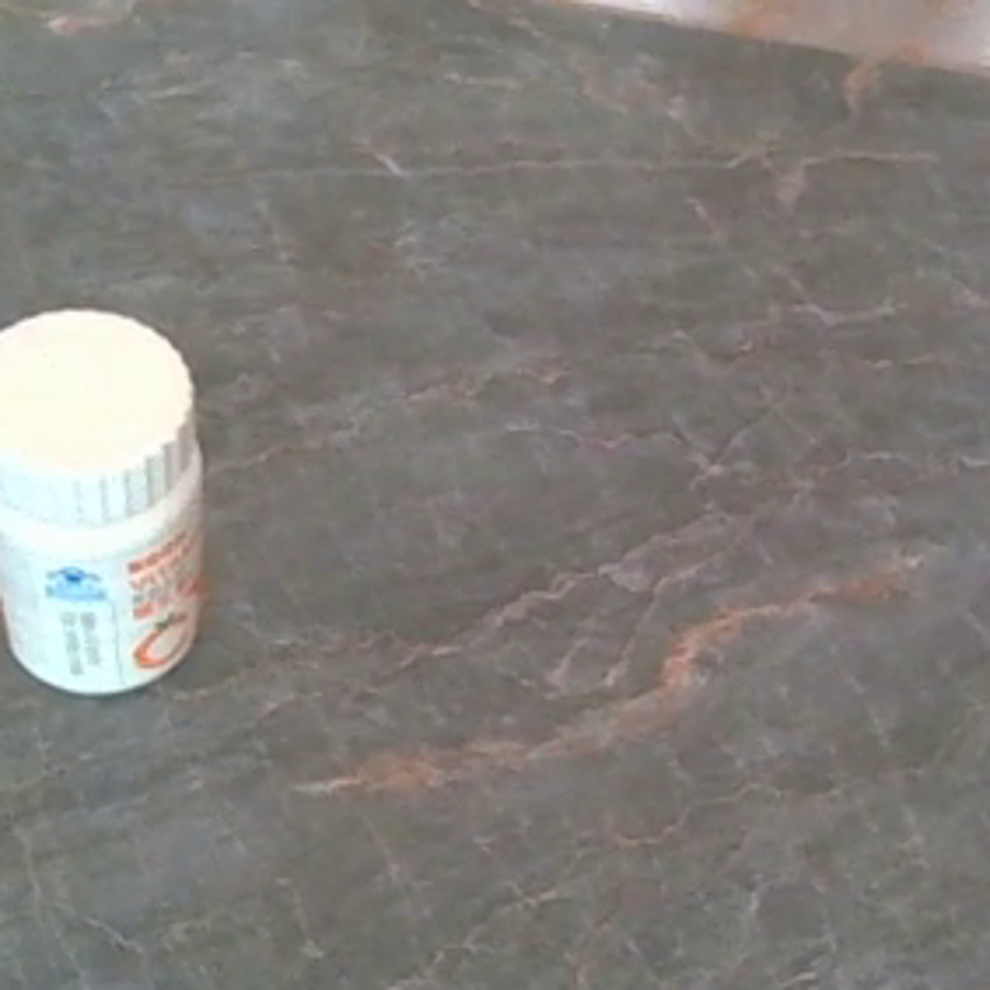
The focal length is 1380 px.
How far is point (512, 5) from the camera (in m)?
0.500
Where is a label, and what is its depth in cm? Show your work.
Location: (99, 620)
Edge pixels: (5, 609), (201, 598)
Apparent size = √((201 - 5)² + (609 - 598)²) = 196 px
True size ≈ 4.0 cm
Depth = focal length · true size / apparent size = 1380 · 4.0 / 196 = 28.2 cm
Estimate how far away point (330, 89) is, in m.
0.449
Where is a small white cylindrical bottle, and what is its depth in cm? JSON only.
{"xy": [75, 397], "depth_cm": 25.4}
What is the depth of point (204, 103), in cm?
43.2
